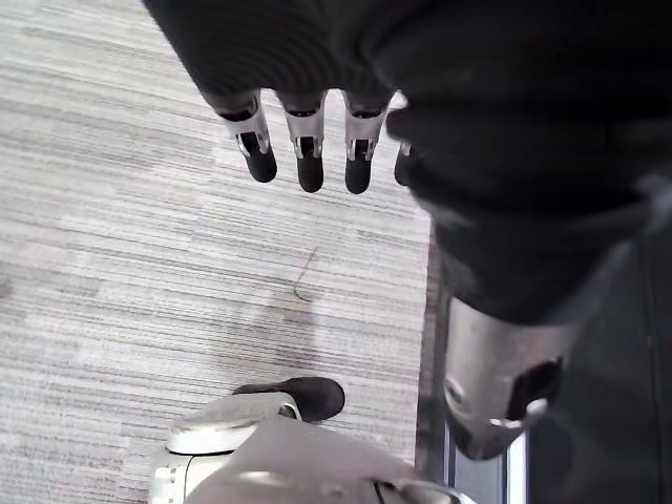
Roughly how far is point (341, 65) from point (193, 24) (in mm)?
34

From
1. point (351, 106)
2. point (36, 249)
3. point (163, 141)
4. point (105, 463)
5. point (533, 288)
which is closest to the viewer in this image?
point (533, 288)

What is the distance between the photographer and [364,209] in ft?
2.096

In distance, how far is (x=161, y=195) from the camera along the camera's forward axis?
1.933ft

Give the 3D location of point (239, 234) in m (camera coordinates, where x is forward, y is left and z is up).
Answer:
(0.591, 0.196, 0.048)

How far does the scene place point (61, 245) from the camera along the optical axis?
540mm

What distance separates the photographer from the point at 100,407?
48.4 cm

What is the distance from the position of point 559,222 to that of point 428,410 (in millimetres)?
553

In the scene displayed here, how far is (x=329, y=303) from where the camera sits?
0.575m

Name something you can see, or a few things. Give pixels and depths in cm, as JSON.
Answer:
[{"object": "floor", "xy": [126, 263], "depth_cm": 54.8}]

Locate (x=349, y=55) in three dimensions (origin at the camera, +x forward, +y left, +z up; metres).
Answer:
(0.068, -0.001, 0.044)

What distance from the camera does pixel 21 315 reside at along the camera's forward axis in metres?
0.502

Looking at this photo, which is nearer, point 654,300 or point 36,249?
point 654,300

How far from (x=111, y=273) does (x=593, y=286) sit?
25.62 inches

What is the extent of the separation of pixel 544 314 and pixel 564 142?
0.038 meters

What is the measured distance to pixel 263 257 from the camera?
1.918 feet

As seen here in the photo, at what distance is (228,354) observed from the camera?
0.530 meters

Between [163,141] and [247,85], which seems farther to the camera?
[163,141]
